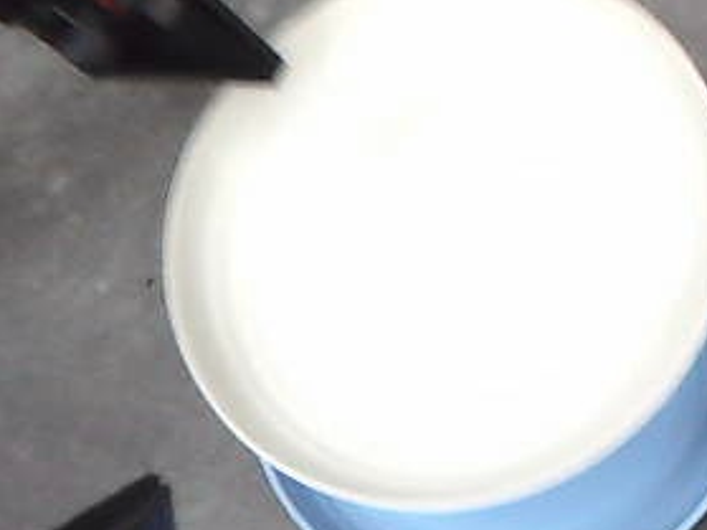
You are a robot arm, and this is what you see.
Question: Which is more close to camera, the point at x=87, y=90 or the point at x=72, y=389?
Answer: point at x=72, y=389

Question: what is distance of the point at x=214, y=330 to the camera
In cm, please. Just the number.
Answer: 38.7

Question: At what distance from the camera does the point at x=231, y=265 appear? In cm, please. Just the number.
Answer: 39.7

Question: Tell me if the point at x=259, y=290 is beyond 20 centimeters from the camera.
Answer: yep

Question: From the camera's point of view, which is nearer: the point at x=97, y=163 or the point at x=280, y=363?
Answer: point at x=280, y=363

